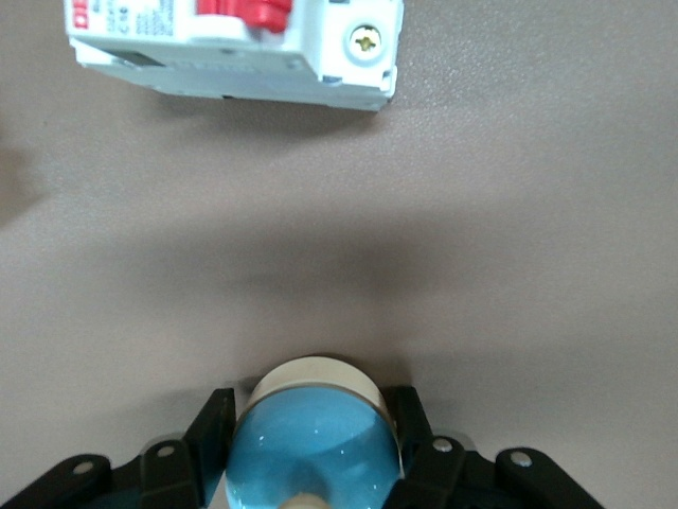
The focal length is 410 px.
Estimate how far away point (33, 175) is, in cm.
14.9
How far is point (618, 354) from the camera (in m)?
0.14
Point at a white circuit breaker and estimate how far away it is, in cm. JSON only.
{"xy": [321, 52], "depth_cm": 8.9}
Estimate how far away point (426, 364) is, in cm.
15.1
